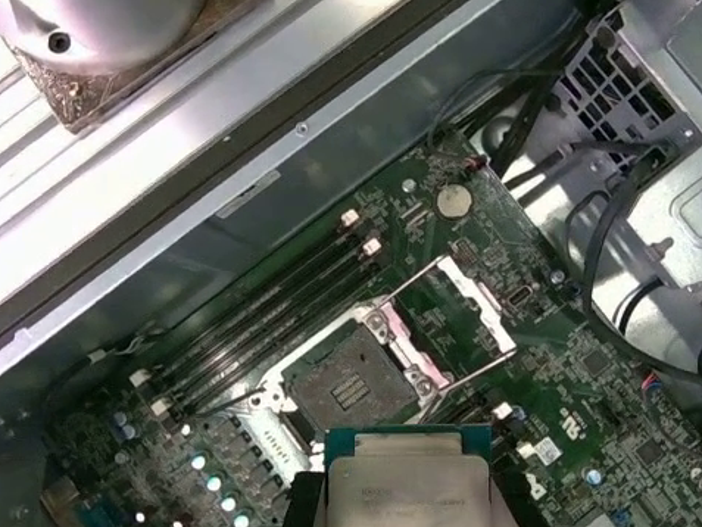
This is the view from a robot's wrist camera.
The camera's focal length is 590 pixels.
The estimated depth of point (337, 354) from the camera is 332 mm.
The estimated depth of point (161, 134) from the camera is 381 mm.
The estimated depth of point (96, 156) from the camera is 381 mm.
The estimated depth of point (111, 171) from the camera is 380 mm.
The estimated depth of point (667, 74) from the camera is 259 mm.
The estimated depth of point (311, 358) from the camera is 333 mm.
